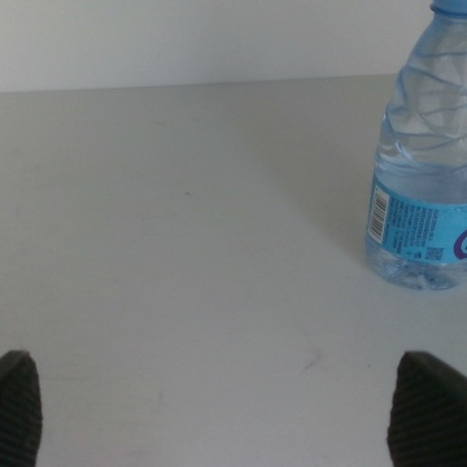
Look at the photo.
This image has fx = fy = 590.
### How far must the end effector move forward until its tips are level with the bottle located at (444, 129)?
Roughly 0.182 metres.

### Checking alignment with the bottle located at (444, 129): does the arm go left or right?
I'm going with right.

